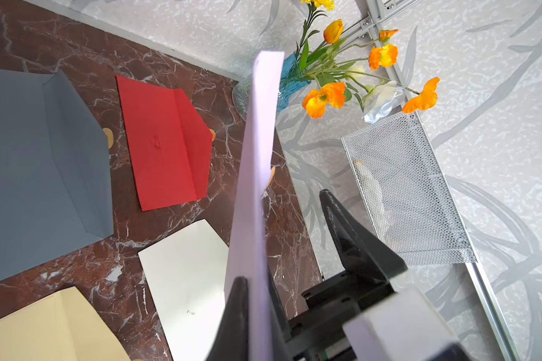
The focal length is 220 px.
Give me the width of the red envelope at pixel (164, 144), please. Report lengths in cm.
My estimate is 15.1 centimeters.
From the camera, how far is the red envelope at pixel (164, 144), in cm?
I'd estimate 40.6 centimeters.
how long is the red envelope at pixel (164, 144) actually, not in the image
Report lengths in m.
It comes to about 0.220 meters.
